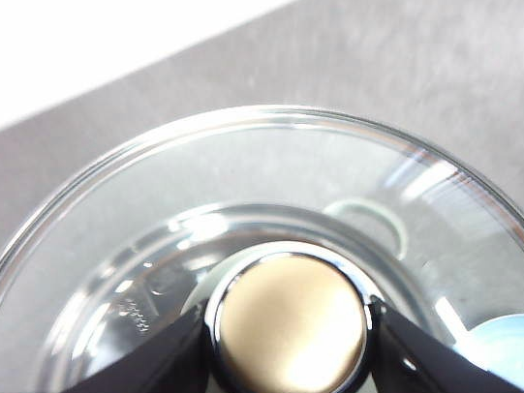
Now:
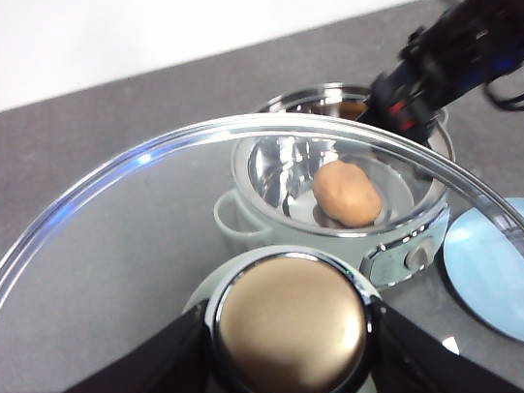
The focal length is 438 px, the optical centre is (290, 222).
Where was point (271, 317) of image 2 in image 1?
moved
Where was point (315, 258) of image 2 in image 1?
moved
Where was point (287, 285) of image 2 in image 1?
moved
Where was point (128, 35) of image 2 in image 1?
out of view
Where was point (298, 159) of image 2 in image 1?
hidden
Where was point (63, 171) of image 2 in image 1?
out of view
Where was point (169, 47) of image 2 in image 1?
out of view
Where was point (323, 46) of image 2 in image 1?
[177, 89]
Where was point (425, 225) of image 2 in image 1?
out of view
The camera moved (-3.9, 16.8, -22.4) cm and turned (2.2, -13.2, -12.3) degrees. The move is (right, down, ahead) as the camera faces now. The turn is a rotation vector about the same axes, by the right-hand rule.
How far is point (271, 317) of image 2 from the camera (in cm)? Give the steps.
In image 1: it moved, so can't triangulate
Depth ≈ 10.5 cm
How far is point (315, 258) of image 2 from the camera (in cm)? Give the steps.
In image 1: it moved, so can't triangulate
Depth ≈ 11.4 cm
